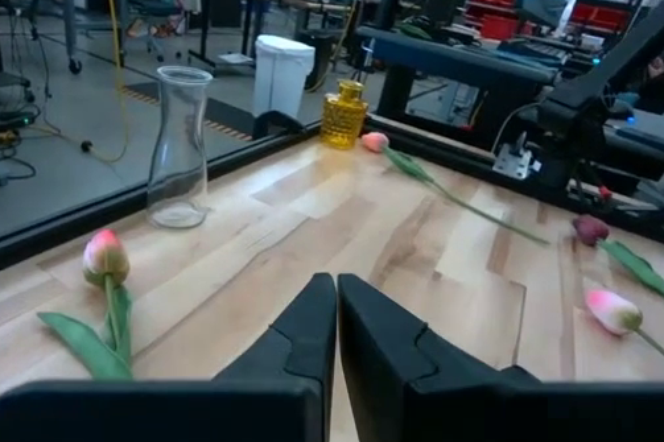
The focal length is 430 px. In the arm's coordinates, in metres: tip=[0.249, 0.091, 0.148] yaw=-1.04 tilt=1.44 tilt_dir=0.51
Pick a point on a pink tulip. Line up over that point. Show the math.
Pink tulip: pixel (615, 312)
Where the gripper would land: below the image
Gap right in the image ≈ 0.303 m
Gap up in the image ≈ 0.210 m
Image right, in the arm's axes = (cos(yaw), sin(yaw)) = (cos(-1.04), sin(-1.04)) = (0.506, -0.862)
Image up, in the arm's axes = (-sin(yaw), cos(yaw)) = (0.862, 0.506)
Move = gap right * image right + gap up * image up = 0.303 * (0.506, -0.862) + 0.210 * (0.862, 0.506) = (0.334, -0.155) m
Target = tip + move = (0.249, 0.091) + (0.334, -0.155) = (0.583, -0.064) m
Distance to move = sqrt(0.334^2 + (-0.155)^2) = 0.368 m
Lined up to begin with (within 0.02 m)? 0.368 >= 0.02, so no
